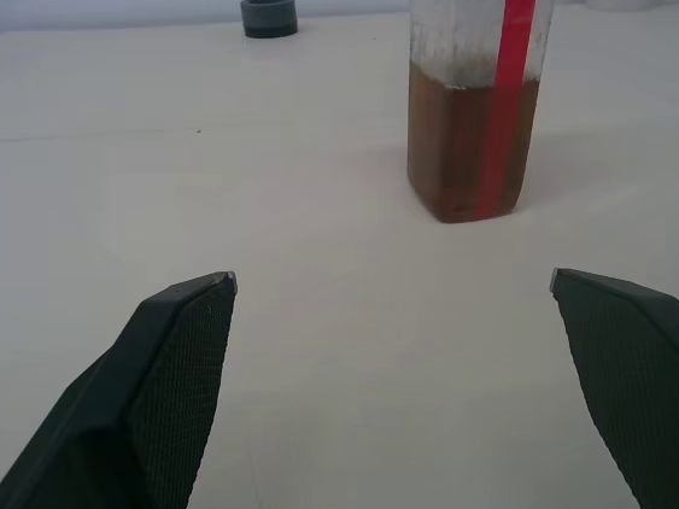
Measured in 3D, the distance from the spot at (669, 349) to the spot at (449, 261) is 13.1 cm.
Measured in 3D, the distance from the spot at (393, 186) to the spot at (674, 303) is 18.1 cm.
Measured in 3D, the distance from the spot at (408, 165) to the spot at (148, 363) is 20.1 cm.
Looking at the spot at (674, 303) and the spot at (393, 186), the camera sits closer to the spot at (674, 303).
